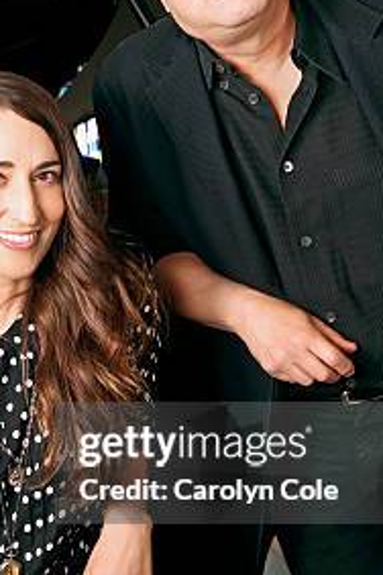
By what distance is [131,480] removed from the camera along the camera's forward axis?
5.98 ft

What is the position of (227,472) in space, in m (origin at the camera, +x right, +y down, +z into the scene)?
(0.05, 0.28, 2.00)

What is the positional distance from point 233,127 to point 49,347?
418 mm

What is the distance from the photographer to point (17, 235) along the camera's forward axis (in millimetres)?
1692

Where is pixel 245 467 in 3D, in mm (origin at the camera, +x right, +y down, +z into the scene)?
(82, 273, 1980)

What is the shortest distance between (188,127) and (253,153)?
0.34 ft

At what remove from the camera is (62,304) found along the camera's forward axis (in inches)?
68.8

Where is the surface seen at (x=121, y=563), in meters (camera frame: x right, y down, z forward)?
(-0.09, 0.37, 1.74)

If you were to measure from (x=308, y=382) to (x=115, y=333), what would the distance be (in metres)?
0.27

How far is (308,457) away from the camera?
75.3 inches

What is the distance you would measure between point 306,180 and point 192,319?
27 cm

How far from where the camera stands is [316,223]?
183cm

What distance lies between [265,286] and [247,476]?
12.4 inches

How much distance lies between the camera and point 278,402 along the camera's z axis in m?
1.90

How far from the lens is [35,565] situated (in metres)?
1.70

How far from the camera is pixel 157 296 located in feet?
6.12

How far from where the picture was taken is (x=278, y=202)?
6.08ft

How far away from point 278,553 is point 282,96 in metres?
2.46
